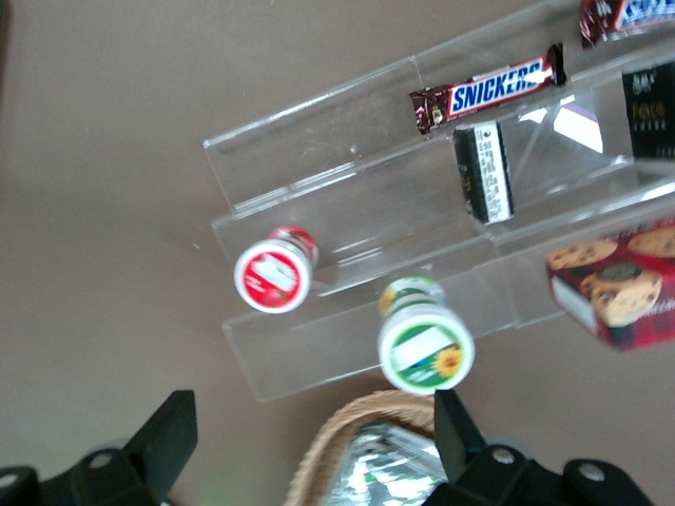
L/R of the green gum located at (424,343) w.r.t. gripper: right
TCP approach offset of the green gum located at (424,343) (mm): 88
